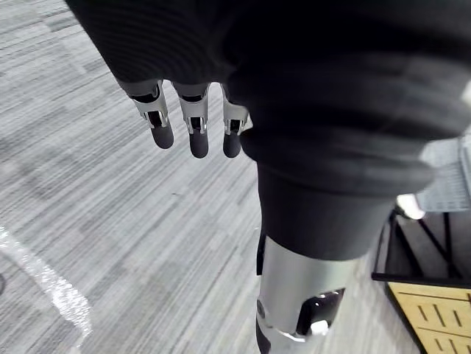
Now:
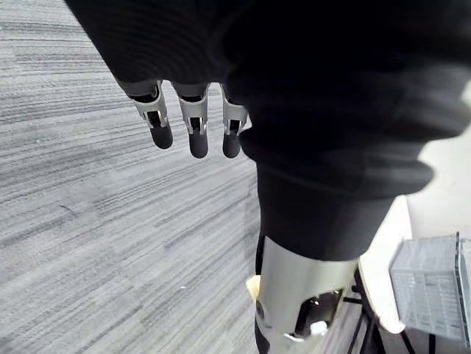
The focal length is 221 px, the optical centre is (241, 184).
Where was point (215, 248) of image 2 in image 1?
hidden
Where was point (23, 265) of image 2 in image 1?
[168, 237]
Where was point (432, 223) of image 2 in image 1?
hidden
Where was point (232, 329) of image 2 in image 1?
hidden
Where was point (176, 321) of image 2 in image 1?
hidden
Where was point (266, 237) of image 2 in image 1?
on the gripper
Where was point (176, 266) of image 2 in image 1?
[247, 216]
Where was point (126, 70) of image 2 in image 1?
on the gripper
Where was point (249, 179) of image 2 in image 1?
hidden
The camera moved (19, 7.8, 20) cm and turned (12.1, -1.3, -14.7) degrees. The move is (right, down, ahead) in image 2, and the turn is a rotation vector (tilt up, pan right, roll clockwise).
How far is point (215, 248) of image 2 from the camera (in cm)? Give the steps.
In image 1: hidden, so can't triangulate
Depth ≈ 80.8 cm
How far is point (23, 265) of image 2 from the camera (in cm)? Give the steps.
In image 1: (168, 237)
Lens distortion: small
With the camera's turn undone = (168, 237) rotated by (-12.1, 1.3, 14.7) degrees = (151, 267)
Parallax in x = 151 - 23 = 128 px
Pixels from centre = 151 - 241 = -90 px
Depth = (focal length * move right - pixels from centre * move ahead) / parallax = (221 * 19 - (-90) * 20) / 128 = (4199 - (-1800)) / 128 = 5999 / 128 = 46.9 cm
